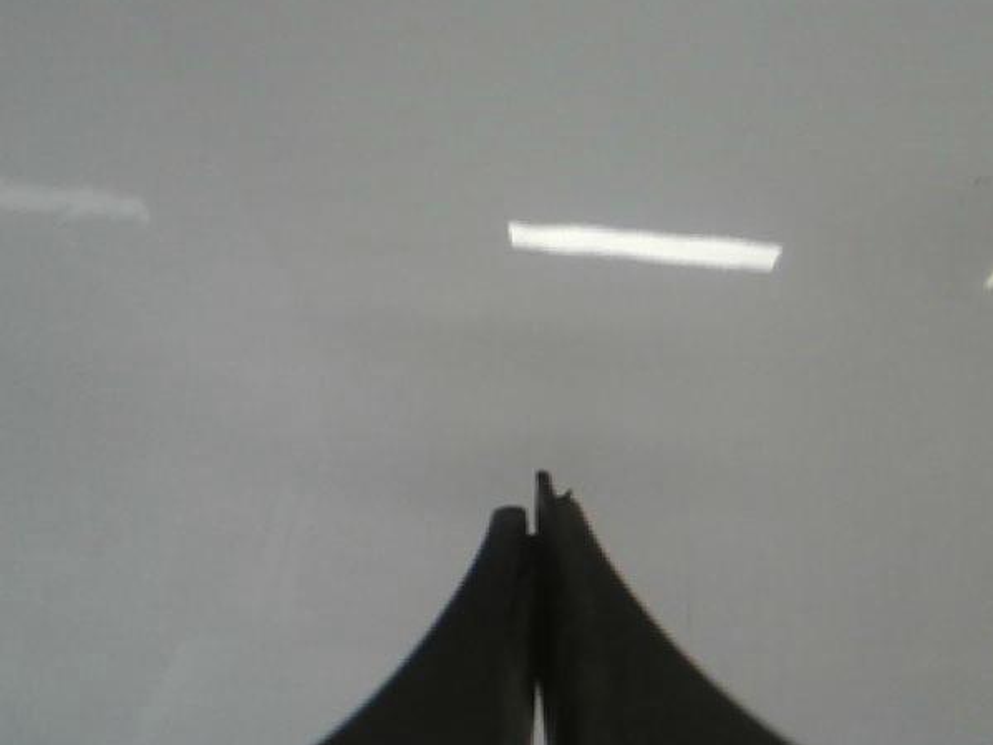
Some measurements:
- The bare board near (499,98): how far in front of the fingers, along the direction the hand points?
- 12.9 inches
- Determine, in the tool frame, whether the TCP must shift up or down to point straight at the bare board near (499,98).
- Up
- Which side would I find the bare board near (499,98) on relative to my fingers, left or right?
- Left
